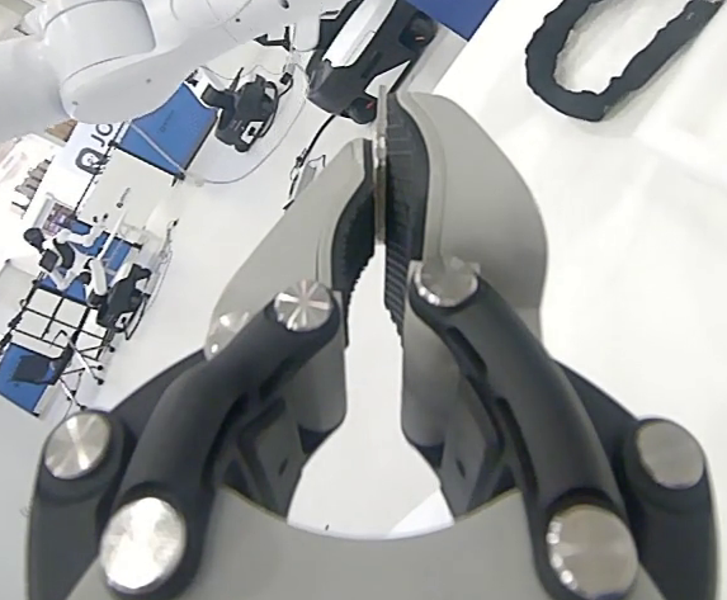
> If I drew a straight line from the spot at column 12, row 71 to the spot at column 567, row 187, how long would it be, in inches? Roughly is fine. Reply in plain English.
~20 inches
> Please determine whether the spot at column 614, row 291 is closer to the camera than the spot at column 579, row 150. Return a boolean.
true
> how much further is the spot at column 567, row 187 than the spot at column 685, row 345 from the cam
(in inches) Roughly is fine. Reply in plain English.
About 5 inches.
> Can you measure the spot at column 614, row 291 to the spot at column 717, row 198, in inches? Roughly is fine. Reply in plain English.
Estimated: 4 inches.
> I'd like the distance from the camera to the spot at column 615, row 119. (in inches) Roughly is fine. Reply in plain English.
19 inches, roughly.
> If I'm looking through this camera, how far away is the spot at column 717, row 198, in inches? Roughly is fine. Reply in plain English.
Looks like 15 inches.
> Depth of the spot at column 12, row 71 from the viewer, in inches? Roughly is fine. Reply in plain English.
Estimated at 19 inches.
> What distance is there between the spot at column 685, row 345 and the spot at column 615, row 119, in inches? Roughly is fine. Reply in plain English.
That's roughly 8 inches.
